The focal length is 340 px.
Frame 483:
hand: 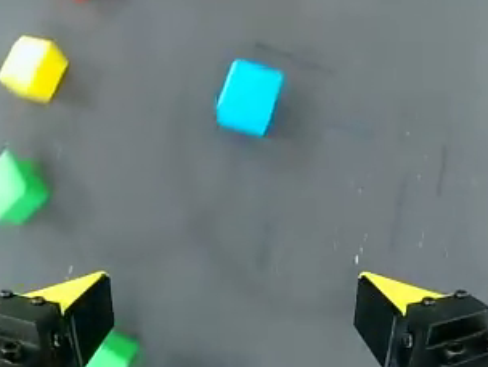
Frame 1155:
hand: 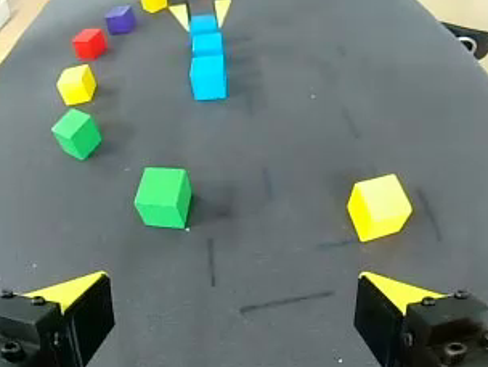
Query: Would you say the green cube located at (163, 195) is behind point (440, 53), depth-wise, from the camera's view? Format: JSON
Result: {"answer": false}
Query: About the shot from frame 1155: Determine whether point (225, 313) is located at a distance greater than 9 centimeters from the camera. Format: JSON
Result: {"answer": true}
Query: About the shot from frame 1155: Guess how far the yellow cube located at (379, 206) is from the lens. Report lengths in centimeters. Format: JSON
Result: {"answer_cm": 20.0}
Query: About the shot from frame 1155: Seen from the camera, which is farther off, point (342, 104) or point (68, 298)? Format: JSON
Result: {"answer": "point (342, 104)"}
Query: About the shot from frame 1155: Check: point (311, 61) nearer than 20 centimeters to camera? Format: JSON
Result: {"answer": false}
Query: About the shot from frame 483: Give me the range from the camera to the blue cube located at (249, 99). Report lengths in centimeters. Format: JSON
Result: {"answer_cm": 18.2}
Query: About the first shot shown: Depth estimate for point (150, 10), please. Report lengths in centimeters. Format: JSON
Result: {"answer_cm": 21.7}
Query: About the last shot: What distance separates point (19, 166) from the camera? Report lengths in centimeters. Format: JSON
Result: {"answer_cm": 28.3}
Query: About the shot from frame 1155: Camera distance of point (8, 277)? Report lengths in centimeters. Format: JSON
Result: {"answer_cm": 21.5}
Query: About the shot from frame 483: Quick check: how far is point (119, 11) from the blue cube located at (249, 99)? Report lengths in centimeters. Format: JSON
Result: {"answer_cm": 12.8}
